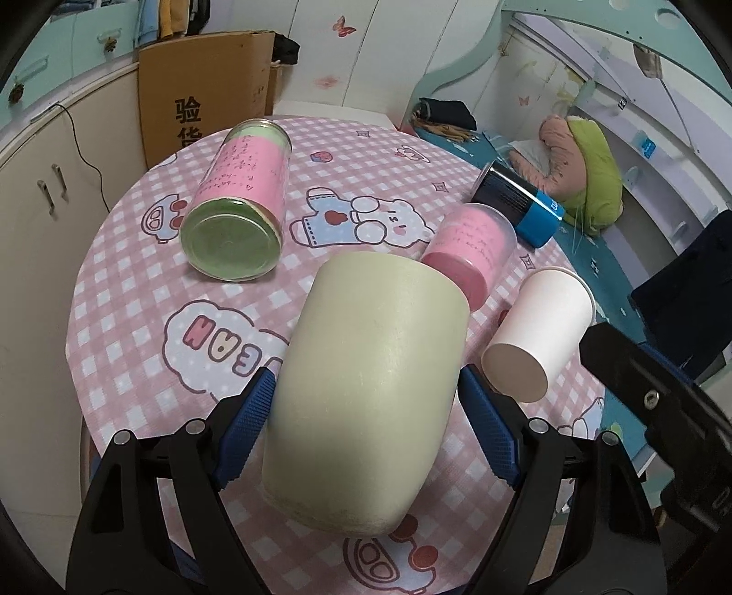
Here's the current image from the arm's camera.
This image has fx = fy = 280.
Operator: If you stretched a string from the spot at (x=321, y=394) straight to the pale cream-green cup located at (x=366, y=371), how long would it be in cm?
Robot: about 1.7 cm
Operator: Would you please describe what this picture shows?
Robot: A black and blue gripper is positioned around a pale cream-green cylindrical object above a round table with a pink checked cartoon tablecloth, where several other cylindrical containers lie or stand, with cabinets, a box and a blue-green piece of furniture in the background.
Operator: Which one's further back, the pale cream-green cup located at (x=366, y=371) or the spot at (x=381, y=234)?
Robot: the spot at (x=381, y=234)
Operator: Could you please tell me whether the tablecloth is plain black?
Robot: No, it is pink and white checked with cartoon designs.
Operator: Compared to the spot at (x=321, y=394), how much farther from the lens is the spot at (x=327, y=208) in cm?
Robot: about 16.0 cm
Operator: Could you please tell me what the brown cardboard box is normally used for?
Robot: Packing, shipping or storing things.
